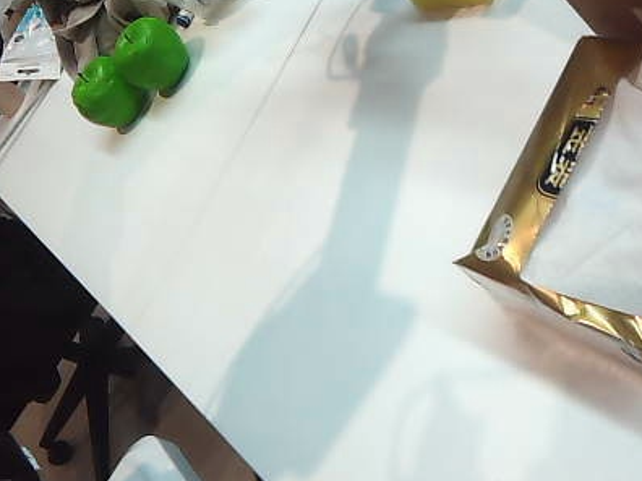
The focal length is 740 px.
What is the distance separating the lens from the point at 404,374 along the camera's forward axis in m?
0.430

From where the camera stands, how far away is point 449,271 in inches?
17.30

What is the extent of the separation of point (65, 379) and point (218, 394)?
6.030 feet

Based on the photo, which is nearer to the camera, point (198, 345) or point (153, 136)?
point (198, 345)

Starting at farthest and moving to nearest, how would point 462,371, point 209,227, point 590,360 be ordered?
1. point 209,227
2. point 462,371
3. point 590,360

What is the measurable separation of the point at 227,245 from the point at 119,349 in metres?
1.652

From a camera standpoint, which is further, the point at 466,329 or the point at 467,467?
the point at 466,329

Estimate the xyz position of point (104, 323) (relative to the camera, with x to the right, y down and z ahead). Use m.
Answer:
(-0.635, 0.242, 2.159)

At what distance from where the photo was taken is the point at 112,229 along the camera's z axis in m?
0.794

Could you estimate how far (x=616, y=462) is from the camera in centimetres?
32.9

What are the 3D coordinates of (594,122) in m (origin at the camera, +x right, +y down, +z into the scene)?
(0.122, -0.053, 0.331)

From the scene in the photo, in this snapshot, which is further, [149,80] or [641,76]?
[149,80]

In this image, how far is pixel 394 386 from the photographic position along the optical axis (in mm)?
432

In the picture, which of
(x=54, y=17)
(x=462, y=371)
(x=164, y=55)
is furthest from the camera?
(x=54, y=17)

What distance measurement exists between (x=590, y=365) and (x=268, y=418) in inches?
8.84

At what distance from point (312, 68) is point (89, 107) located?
13.04 inches

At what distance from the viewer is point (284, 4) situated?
0.734 meters

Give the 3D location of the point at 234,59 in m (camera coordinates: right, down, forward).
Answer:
(-0.091, -0.190, 0.763)

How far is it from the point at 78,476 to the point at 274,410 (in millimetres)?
1829

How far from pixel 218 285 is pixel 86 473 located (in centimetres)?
170.2

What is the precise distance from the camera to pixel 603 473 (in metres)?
0.330

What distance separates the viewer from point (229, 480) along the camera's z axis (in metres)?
1.663

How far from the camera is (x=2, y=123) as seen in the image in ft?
4.280
